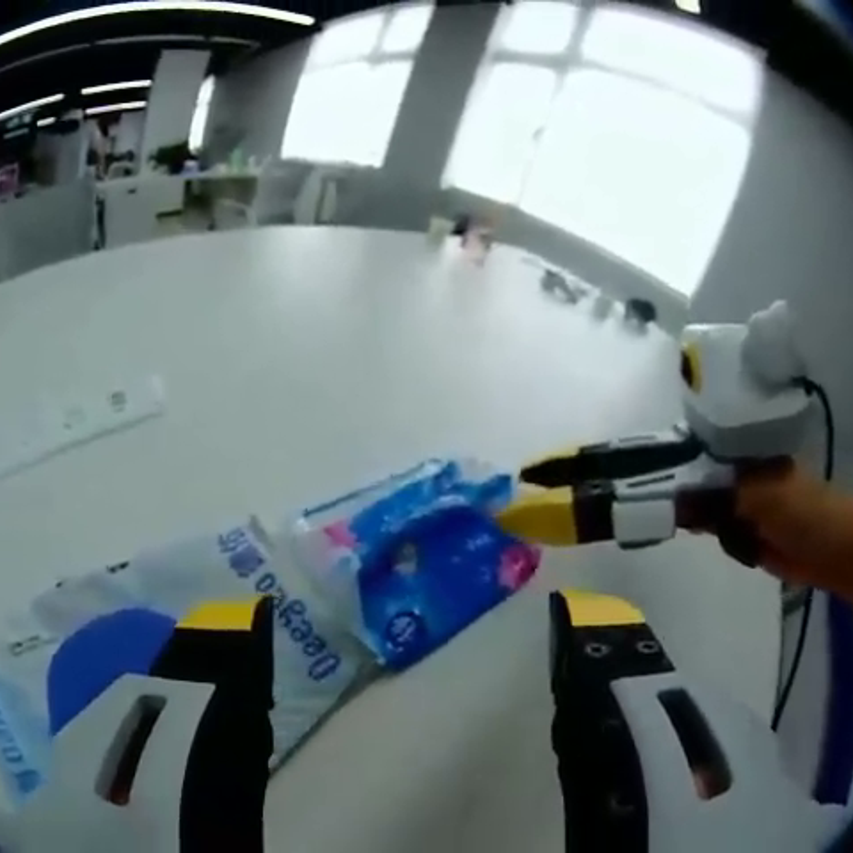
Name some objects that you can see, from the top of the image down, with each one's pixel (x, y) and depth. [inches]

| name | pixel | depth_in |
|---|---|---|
| small pink object | [475, 244] | 36.5 |
| small black object | [553, 281] | 39.4 |
| small black object | [640, 311] | 41.0 |

